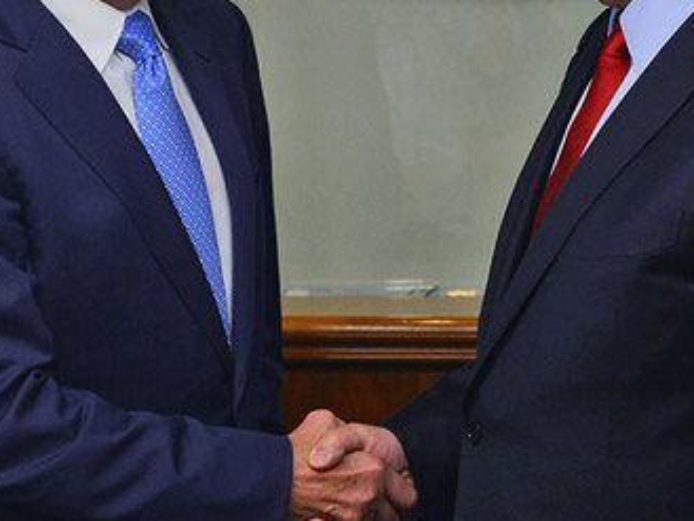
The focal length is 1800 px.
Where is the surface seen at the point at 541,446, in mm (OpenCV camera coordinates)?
(208, 199, 1918)

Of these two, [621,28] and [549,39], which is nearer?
[621,28]

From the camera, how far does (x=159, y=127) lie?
220 centimetres

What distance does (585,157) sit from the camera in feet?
6.35

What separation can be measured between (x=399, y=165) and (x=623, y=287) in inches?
77.7

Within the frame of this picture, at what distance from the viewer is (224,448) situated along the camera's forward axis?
2044 millimetres

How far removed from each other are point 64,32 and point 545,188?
60 cm

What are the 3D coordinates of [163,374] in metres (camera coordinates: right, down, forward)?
(-0.21, 0.13, 2.11)

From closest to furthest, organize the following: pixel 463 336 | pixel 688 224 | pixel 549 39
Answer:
pixel 688 224, pixel 463 336, pixel 549 39

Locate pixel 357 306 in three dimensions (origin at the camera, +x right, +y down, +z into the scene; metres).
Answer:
(0.02, 0.09, 3.34)

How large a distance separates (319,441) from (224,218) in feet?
1.01

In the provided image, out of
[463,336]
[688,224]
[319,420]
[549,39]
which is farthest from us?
[549,39]

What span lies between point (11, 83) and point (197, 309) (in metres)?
0.33

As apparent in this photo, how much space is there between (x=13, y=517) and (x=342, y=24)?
1.93 metres

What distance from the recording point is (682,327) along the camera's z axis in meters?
1.84

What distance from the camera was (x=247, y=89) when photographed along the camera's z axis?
2447 millimetres

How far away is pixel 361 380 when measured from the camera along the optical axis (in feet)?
10.4

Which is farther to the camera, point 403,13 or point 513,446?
point 403,13

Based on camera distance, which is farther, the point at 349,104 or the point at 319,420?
the point at 349,104

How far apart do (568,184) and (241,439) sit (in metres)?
0.48

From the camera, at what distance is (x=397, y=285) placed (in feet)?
12.4

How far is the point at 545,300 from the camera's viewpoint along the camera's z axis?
192cm

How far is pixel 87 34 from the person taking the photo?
7.28 ft
